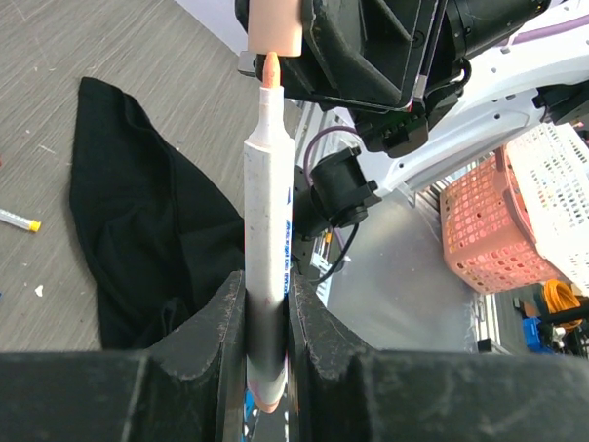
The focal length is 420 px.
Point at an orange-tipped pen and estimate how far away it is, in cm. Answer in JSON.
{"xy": [270, 64], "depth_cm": 9.2}
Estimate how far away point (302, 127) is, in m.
0.74
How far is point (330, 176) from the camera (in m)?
0.51
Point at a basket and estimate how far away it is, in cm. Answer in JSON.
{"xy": [491, 257], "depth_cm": 77.5}
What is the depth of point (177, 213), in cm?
47.7
